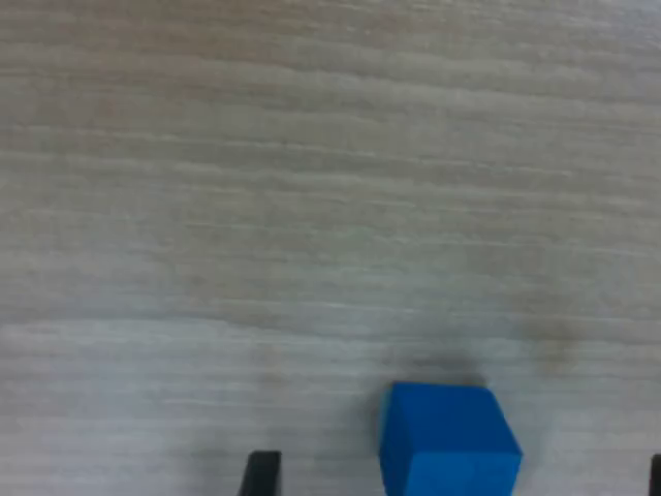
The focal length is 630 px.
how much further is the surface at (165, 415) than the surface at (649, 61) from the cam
around 3 cm
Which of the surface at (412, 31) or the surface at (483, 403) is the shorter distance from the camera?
the surface at (412, 31)
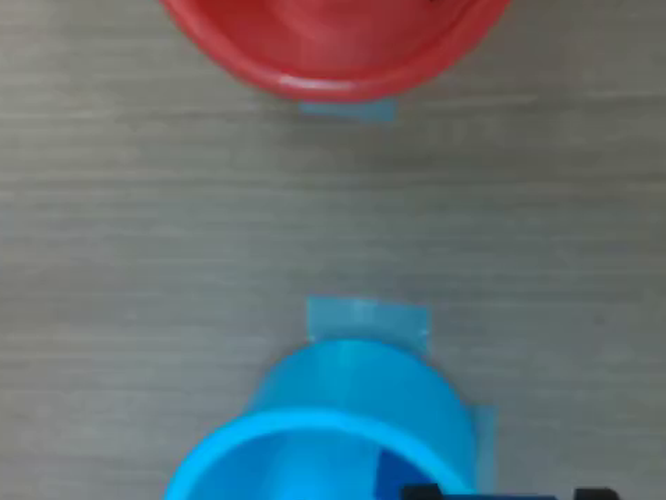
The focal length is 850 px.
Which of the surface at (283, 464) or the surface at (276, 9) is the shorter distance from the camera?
the surface at (276, 9)
